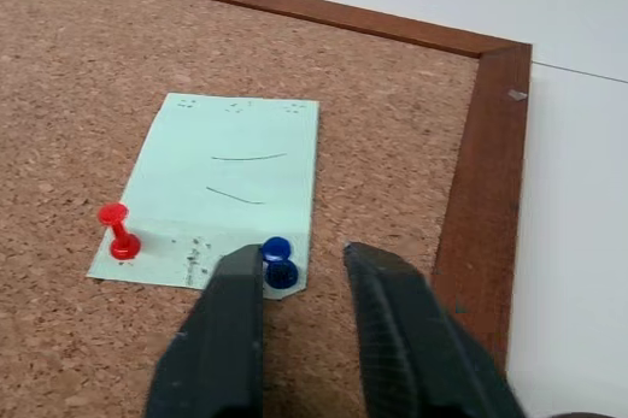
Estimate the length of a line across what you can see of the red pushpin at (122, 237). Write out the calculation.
True size ≈ 1.4 cm
Endpoints: (110, 204), (130, 259)
Apparent size = √((130 - 110)² + (259 - 204)²) = 59 px
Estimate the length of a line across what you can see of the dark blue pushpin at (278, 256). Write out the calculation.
True size ≈ 1.2 cm
Endpoints: (276, 238), (284, 289)
Apparent size = √((284 - 276)² + (289 - 238)²) = 52 px
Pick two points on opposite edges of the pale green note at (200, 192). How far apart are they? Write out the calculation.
True size ≈ 5.1 cm
Endpoints: (126, 186), (312, 201)
Apparent size = √((312 - 126)² + (201 - 186)²) = 187 px
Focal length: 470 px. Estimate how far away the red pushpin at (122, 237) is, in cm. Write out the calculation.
Distance = focal length × true size / apparent size = 470 × 1.4 / 59 = 11.2 cm
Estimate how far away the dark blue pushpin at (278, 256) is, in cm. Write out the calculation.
Distance = focal length × true size / apparent size = 470 × 1.2 / 52 = 10.8 cm
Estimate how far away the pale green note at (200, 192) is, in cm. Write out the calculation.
Distance = focal length × true size / apparent size = 470 × 5.1 / 187 = 12.8 cm
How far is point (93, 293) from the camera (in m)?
0.10
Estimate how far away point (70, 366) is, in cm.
9.4
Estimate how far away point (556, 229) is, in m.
0.13
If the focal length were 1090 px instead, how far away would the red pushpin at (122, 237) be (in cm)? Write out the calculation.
Distance = focal length × true size / apparent size = 1090 × 1.4 / 59 = 25.9 cm
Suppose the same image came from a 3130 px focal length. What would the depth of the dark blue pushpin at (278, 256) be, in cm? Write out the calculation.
Distance = focal length × true size / apparent size = 3130 × 1.2 / 52 = 72.2 cm
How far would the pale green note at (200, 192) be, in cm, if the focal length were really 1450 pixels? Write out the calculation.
Distance = focal length × true size / apparent size = 1450 × 5.1 / 187 = 39.5 cm
